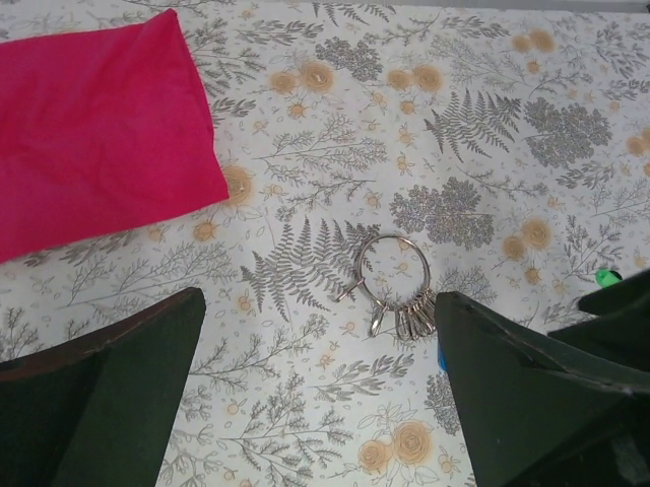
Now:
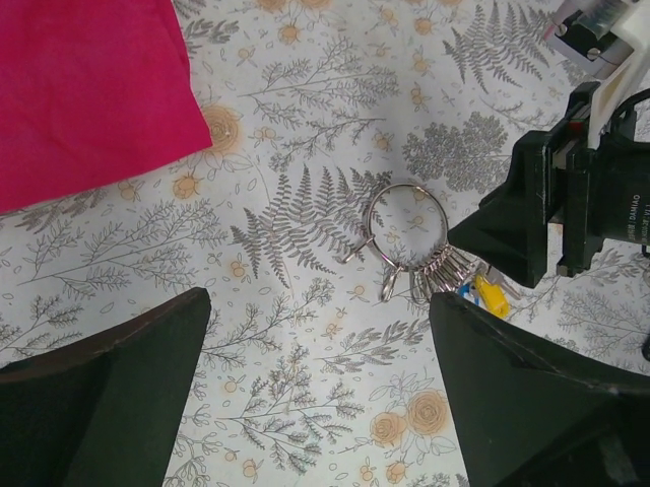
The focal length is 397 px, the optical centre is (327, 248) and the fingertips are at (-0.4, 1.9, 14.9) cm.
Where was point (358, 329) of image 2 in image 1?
[349, 361]
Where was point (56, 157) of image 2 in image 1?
[100, 203]
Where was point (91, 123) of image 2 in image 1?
[131, 176]
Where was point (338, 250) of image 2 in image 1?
[333, 290]
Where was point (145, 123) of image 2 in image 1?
[175, 178]
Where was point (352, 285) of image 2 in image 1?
[344, 321]
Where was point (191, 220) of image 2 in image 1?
[207, 260]
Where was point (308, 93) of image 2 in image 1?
[310, 158]
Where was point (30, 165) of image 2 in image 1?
[79, 209]
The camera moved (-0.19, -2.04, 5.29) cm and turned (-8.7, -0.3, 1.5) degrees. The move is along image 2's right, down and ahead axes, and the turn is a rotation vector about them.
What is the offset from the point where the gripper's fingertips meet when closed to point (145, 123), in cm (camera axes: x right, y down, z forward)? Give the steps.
Match in image 1: (175, 178)
Lens distortion: small
With the camera's turn undone = (175, 178) rotated by (8.7, 0.3, -1.5) degrees = (169, 118)
Shift in x = 169 - 145 = 24 px
Pixels from centre = 169 - 327 = -158 px
Depth = (focal length * move right - pixels from centre * move ahead) / shift = (397 * (-0.19) - (-158) * 5.29) / 24 = (-75.43 - (-835.82)) / 24 = 760.39 / 24 = 31.7 cm
Right of the camera ≈ -14.7 cm
Down from the camera ≈ -10.2 cm
Offset = (right, down, depth) - fingertips = (-14.7, -10.2, 31.7) - (-0.4, 1.9, 14.9) = (-14.3, -12.1, 16.8) cm
Is that point where the fingertips would close? no
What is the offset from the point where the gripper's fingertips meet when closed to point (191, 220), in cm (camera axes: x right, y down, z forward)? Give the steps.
Match in image 1: (207, 260)
Lens distortion: small
With the camera's turn undone = (207, 260) rotated by (8.7, 0.3, -1.5) degrees = (208, 203)
Shift in x = 208 - 191 = 17 px
Pixels from centre = 208 - 327 = -119 px
Depth = (focal length * move right - pixels from centre * move ahead) / shift = (397 * (-0.19) - (-119) * 5.29) / 17 = (-75.43 - (-629.51)) / 17 = 554.08 / 17 = 32.6 cm
Right of the camera = (x - centre x) * depth / focal length = (191 - 327) * 32.6 / 397 = -11.2 cm
Down from the camera = (y - centre y) * depth / focal length = (220 - 248) * 32.6 / 397 = -2.3 cm
Offset = (right, down, depth) - fingertips = (-11.2, -2.3, 32.6) - (-0.4, 1.9, 14.9) = (-10.8, -4.2, 17.7) cm
Is that point where the fingertips would close? no
